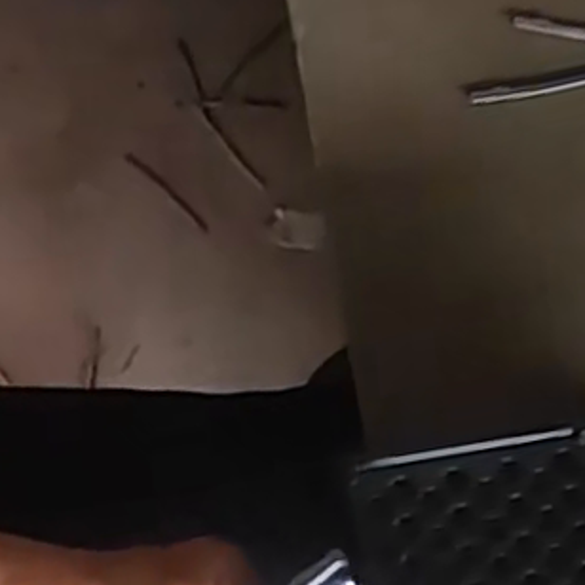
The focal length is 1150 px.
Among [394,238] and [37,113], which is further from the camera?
[37,113]

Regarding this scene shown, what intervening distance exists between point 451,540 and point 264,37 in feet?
2.556

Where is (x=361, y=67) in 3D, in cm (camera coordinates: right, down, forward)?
(3.1, -9.9, 50.5)

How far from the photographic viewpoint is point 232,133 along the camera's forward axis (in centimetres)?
105.3

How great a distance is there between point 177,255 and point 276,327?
4.32 inches

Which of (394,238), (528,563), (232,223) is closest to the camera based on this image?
(528,563)

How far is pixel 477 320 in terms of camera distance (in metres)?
0.475

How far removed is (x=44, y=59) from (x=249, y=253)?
0.284m

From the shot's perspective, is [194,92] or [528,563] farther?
[194,92]

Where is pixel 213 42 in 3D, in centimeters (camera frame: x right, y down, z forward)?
(-7.3, -23.3, 108.2)

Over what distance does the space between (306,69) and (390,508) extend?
0.225 m

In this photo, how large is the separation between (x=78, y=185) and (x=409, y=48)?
0.594 metres

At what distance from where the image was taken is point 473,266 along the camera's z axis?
1.567 feet

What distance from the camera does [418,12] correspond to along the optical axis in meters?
0.514

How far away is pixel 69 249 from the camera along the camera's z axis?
1022 mm

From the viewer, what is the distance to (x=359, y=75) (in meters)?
0.504

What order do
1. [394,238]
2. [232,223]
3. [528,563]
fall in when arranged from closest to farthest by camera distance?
[528,563]
[394,238]
[232,223]

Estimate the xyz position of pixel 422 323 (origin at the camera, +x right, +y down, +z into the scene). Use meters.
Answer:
(0.054, 0.013, 0.477)

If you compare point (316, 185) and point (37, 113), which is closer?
point (316, 185)

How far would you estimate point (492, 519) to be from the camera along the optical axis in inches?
14.12

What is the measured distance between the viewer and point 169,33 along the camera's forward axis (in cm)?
109.7

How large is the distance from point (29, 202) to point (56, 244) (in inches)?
2.09

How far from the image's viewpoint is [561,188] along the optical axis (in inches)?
19.09
